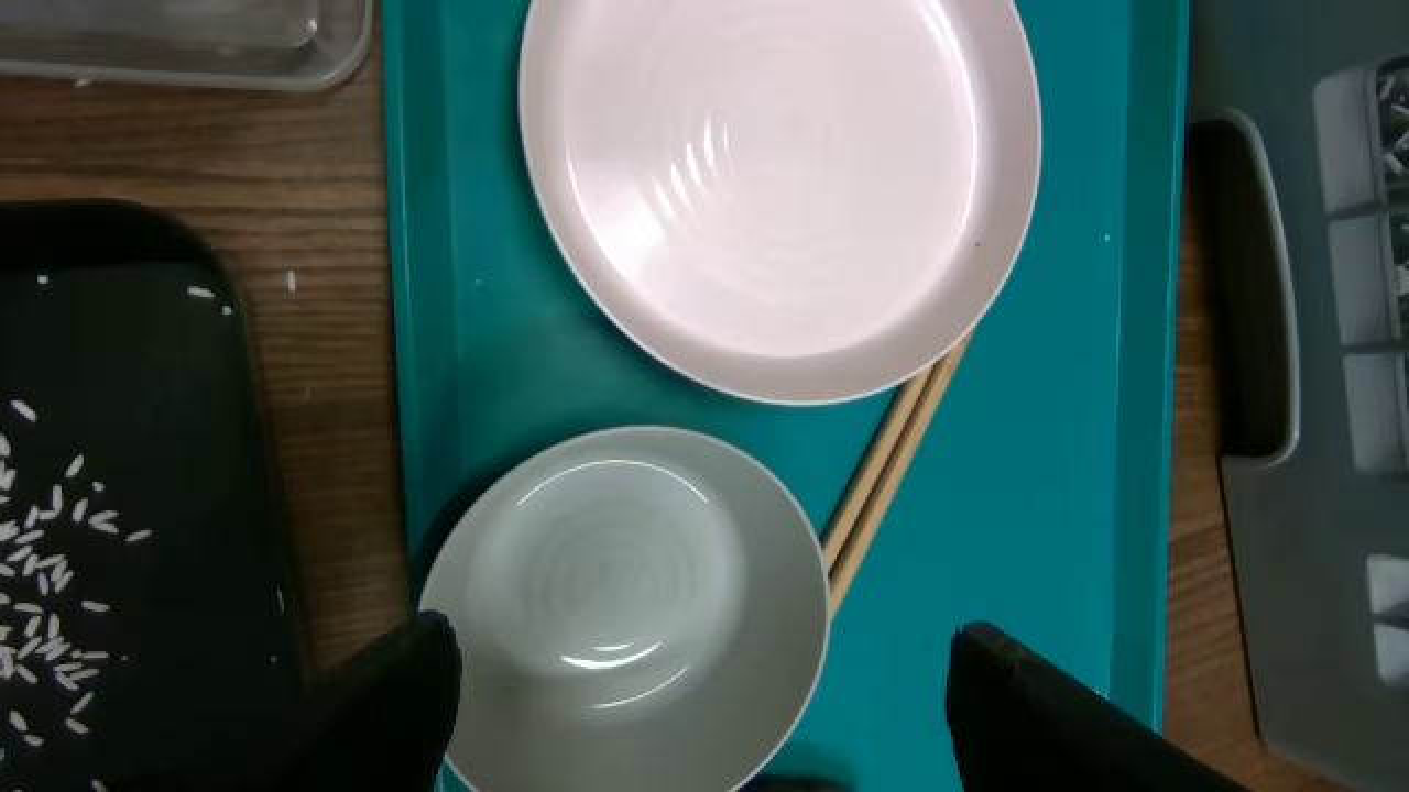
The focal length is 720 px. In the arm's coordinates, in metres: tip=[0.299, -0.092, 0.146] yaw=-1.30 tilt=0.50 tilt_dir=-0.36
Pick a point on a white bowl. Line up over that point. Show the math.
White bowl: pixel (784, 144)
Going straight down, the gripper lands at: (568, 477)
Offset right in the picture ≈ 0.076 m
Offset up in the picture ≈ 0.114 m
Picture right, in the arm's axes = (cos(yaw), sin(yaw)) = (cos(-1.30), sin(-1.30)) = (0.267, -0.964)
Picture up, in the arm's axes = (-sin(yaw), cos(yaw)) = (0.964, 0.267)
Move = offset right * picture right + offset up * picture up = 0.076 * (0.267, -0.964) + 0.114 * (0.964, 0.267) = (0.130, -0.043) m
New position = tip + move = (0.299, -0.092) + (0.130, -0.043) = (0.429, -0.135) m
Distance to move = sqrt(0.130^2 + (-0.043)^2) = 0.137 m
Lined up to begin with (within 0.02 m)? 0.137 >= 0.02, so no
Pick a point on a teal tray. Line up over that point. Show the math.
Teal tray: pixel (1020, 546)
Going straight down, the gripper lands at: (568, 477)
Offset right in the picture ≈ 0.188 m
Offset up in the picture ≈ -0.040 m
Picture right, in the arm's axes = (cos(yaw), sin(yaw)) = (cos(-1.30), sin(-1.30)) = (0.267, -0.964)
Picture up, in the arm's axes = (-sin(yaw), cos(yaw)) = (0.964, 0.267)
Move = offset right * picture right + offset up * picture up = 0.188 * (0.267, -0.964) + (-0.040) * (0.964, 0.267) = (0.012, -0.192) m
New position = tip + move = (0.299, -0.092) + (0.012, -0.192) = (0.311, -0.284) m
Distance to move = sqrt(0.012^2 + (-0.192)^2) = 0.192 m
Lined up to begin with (within 0.02 m)? 0.192 >= 0.02, so no
